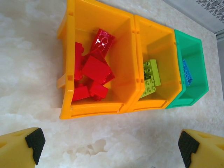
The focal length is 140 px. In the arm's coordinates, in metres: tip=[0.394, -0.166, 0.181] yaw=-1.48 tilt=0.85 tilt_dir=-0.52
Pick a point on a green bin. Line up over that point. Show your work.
Green bin: at (196, 70)
Going straight down, the gripper lands at: (56, 121)
Offset right in the image ≈ 0.337 m
Offset up in the image ≈ 0.133 m
Image right, in the arm's axes = (cos(yaw), sin(yaw)) = (cos(-1.48), sin(-1.48)) = (0.091, -0.996)
Image up, in the arm's axes = (-sin(yaw), cos(yaw)) = (0.996, 0.091)
Move = offset right × image right + offset up × image up = 0.337 × (0.091, -0.996) + 0.133 × (0.996, 0.091) = (0.163, -0.324) m
New position = tip + move = (0.394, -0.166) + (0.163, -0.324) = (0.557, -0.490) m
Distance to move = √(0.163² + (-0.324)²) = 0.363 m
Lined up before the move (within 0.02 m)? 0.363 ≥ 0.02, so no
